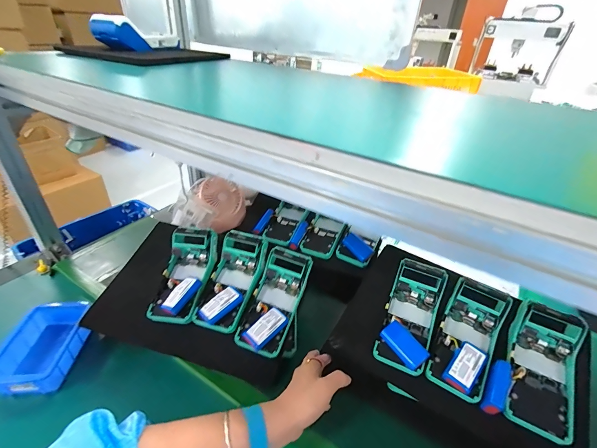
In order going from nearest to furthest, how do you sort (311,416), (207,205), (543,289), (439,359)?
(543,289) < (311,416) < (439,359) < (207,205)

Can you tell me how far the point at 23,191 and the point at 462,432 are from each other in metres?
1.012

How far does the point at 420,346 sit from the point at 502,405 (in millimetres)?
116

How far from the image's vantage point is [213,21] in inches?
35.92

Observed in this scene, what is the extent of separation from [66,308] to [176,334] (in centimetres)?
20.7

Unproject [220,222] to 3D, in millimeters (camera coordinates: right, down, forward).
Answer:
(-212, -2, 833)

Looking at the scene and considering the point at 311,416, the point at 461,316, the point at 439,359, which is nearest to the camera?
the point at 311,416

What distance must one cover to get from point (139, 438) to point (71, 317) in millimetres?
380

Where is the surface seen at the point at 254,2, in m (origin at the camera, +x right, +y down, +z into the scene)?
(-0.145, -0.735, 1.012)

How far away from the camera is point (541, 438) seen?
0.391 metres

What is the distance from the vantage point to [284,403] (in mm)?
374

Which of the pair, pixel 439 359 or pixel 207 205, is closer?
pixel 439 359

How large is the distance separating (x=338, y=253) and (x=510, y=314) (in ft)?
1.046

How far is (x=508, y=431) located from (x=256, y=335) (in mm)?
366

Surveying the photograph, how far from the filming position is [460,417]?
1.452ft

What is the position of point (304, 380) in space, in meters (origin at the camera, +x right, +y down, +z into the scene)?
(0.008, 0.203, 0.394)

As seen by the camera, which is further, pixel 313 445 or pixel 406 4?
pixel 406 4

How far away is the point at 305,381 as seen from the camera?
1.291 feet

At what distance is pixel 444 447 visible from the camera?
0.431 meters

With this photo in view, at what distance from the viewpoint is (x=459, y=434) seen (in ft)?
1.420

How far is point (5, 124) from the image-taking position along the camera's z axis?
0.573m

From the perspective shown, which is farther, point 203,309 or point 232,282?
point 232,282

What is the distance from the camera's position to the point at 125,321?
59.9cm
